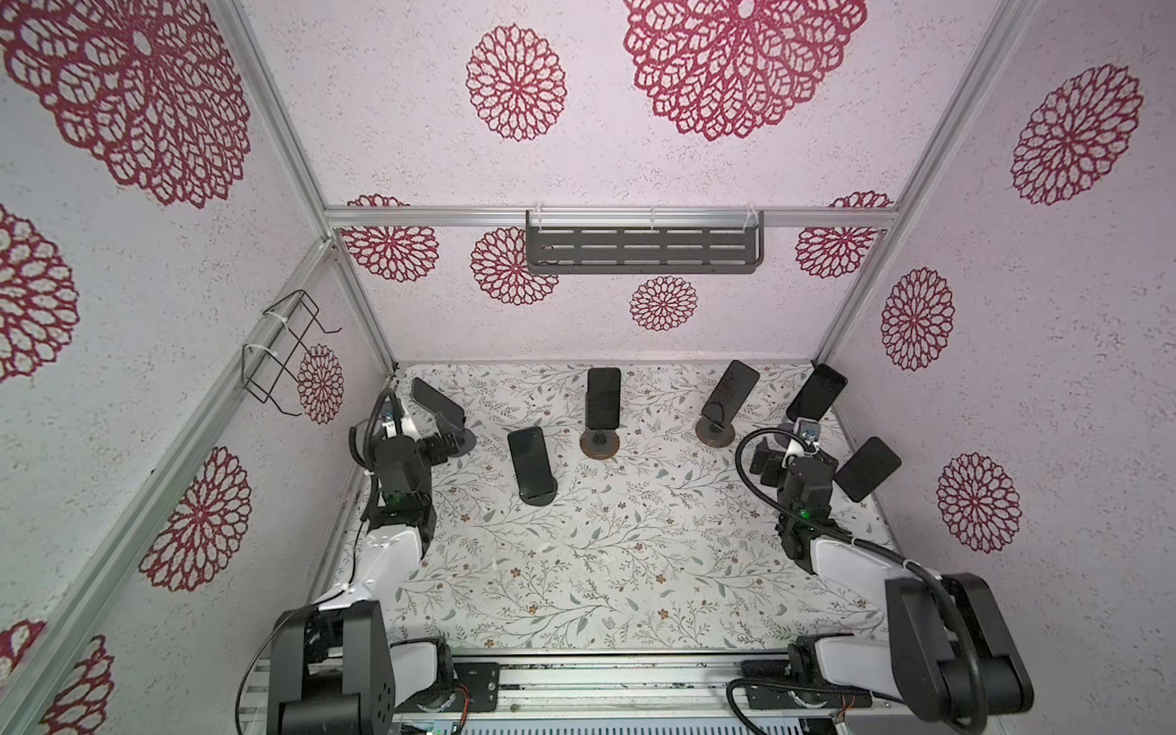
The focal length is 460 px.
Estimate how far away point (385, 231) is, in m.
0.987
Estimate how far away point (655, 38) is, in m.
0.734
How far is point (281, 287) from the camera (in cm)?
84.5
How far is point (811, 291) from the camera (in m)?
1.126
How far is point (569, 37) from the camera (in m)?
0.734
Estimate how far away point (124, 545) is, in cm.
52.6
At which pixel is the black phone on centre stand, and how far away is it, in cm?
(602, 405), 99.8 cm
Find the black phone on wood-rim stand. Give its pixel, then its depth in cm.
(726, 400), 102.3 cm
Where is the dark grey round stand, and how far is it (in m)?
(540, 492), 0.933 m
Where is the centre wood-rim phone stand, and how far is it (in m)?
(597, 444), 1.063 m
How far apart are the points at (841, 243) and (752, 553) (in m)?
0.712
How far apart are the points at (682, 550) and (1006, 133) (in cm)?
89.5
